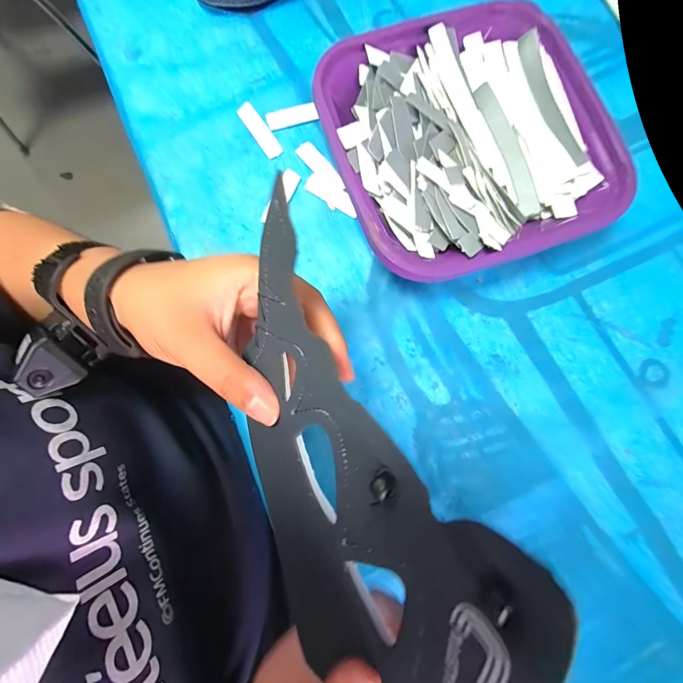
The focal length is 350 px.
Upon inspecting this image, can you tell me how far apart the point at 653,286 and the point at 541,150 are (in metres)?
0.130

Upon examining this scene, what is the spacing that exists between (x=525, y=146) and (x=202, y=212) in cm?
24.1

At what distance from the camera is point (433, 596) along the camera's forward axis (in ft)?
0.371

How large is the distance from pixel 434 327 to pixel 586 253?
0.429 ft

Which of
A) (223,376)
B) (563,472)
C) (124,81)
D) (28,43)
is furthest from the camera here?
(28,43)

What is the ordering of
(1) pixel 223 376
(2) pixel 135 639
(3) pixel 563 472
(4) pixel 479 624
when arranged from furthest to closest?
(3) pixel 563 472, (2) pixel 135 639, (1) pixel 223 376, (4) pixel 479 624

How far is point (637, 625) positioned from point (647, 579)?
27mm

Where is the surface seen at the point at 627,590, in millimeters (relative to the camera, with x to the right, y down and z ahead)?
(174, 152, 225)

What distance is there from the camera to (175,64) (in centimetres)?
27.2

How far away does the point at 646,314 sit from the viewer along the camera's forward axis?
26.1 centimetres

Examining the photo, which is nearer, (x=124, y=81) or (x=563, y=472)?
(x=563, y=472)

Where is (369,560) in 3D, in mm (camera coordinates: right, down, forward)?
(10, 81, 132)

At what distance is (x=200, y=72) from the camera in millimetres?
274

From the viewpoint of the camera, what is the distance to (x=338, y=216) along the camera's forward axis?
10.29 inches

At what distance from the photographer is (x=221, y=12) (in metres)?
0.286

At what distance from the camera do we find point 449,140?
24.7 cm

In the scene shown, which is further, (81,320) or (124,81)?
(124,81)

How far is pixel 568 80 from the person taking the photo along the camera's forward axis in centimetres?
25.1

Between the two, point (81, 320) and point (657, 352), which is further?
point (657, 352)

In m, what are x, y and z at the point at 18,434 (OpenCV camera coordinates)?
(-0.177, 0.050, 0.183)

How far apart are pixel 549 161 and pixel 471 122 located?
0.063 m

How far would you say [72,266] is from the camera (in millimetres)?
200

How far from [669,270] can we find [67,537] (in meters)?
0.434
